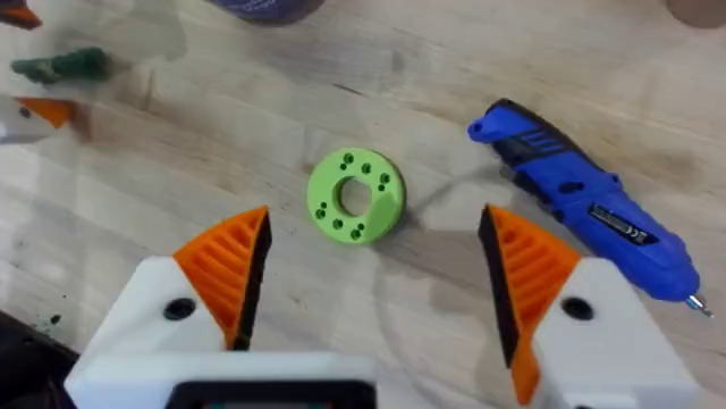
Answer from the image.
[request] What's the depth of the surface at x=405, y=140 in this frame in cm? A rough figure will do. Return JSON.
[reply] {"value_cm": 38}
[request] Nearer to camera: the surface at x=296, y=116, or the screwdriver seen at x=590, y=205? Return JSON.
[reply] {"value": "screwdriver seen at x=590, y=205"}
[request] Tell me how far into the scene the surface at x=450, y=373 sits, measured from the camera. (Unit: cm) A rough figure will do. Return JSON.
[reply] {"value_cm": 38}
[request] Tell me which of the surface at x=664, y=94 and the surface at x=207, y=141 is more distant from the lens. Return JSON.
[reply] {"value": "surface at x=207, y=141"}
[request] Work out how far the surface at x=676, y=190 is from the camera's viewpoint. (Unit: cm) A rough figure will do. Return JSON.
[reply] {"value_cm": 33}
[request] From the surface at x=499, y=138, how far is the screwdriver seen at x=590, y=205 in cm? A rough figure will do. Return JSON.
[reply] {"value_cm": 8}
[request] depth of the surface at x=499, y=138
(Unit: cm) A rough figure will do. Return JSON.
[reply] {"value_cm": 33}
